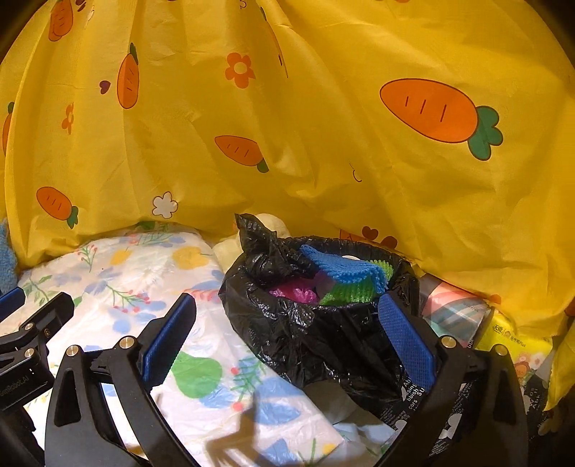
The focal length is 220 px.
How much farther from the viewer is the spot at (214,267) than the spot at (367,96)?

Roughly 13.7 centimetres.

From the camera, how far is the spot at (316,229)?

Roughly 59.0 centimetres.

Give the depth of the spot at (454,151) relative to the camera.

Roughly 19.8 centimetres.

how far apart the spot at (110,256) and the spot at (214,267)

Roughly 27.7 centimetres.

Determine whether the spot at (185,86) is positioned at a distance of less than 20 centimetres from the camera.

Nope.

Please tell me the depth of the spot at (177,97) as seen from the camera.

Roughly 42.9 centimetres.

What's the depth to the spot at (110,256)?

Roughly 40.2 centimetres.

